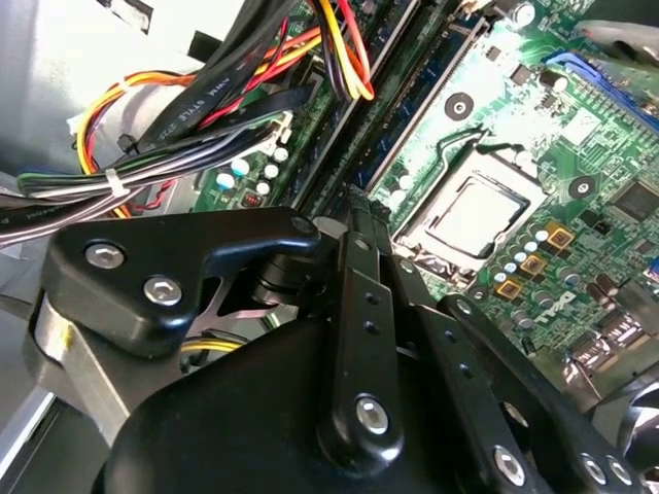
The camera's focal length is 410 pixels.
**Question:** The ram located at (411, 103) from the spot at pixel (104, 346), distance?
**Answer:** Somewhere around 135 mm.

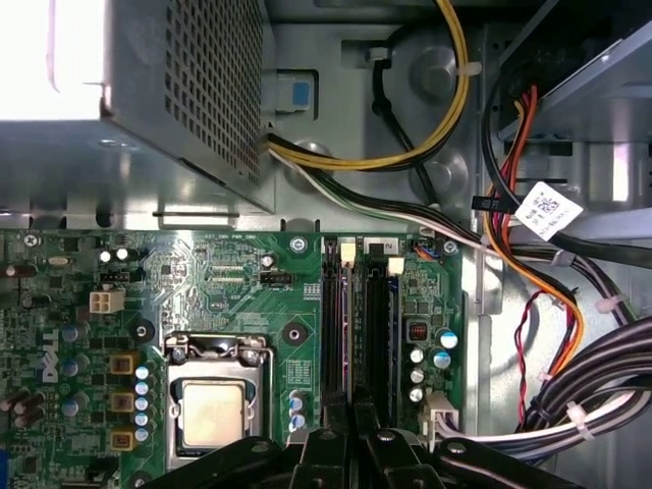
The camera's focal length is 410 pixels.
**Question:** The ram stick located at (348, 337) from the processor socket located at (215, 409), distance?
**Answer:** Somewhere around 72 mm.

